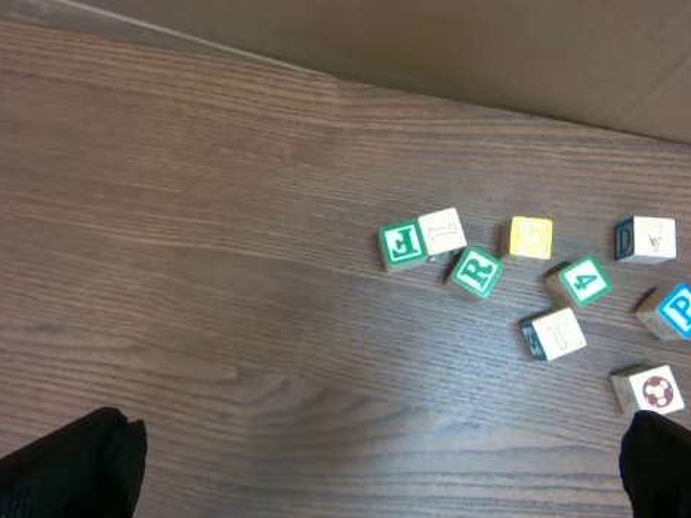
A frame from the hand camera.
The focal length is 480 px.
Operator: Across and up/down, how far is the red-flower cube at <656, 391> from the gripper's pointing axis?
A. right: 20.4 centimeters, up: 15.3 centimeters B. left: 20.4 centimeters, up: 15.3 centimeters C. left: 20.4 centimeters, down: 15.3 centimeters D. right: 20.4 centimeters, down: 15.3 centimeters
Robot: D
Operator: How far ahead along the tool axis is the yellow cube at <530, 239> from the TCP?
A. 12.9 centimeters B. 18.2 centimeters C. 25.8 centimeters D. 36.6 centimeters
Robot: C
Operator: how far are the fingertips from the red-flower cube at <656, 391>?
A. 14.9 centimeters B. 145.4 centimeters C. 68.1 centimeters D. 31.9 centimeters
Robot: D
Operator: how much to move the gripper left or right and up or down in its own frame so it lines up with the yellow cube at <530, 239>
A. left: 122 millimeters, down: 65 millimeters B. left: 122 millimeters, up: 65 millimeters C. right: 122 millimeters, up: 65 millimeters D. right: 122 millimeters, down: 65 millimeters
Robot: D
